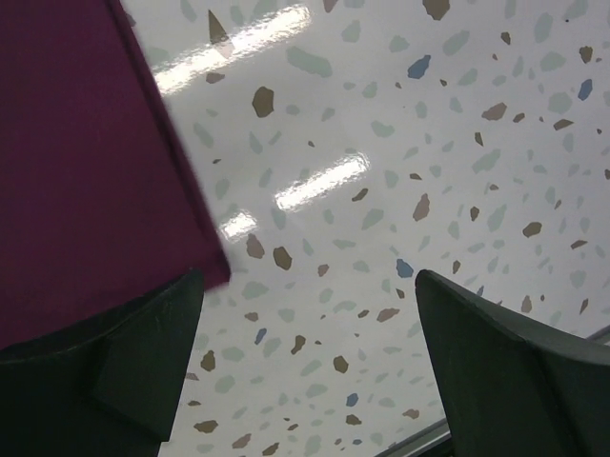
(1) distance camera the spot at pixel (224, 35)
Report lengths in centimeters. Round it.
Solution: 22 centimetres
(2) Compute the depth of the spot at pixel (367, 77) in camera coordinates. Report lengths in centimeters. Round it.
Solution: 25 centimetres
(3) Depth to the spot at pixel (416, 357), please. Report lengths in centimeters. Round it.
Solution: 35 centimetres
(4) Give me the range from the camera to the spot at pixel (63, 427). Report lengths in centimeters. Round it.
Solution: 7 centimetres
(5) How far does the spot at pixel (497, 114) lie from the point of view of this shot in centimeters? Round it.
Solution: 28 centimetres
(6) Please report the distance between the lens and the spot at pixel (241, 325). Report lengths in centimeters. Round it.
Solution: 30 centimetres
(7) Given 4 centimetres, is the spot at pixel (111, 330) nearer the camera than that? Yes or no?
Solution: No
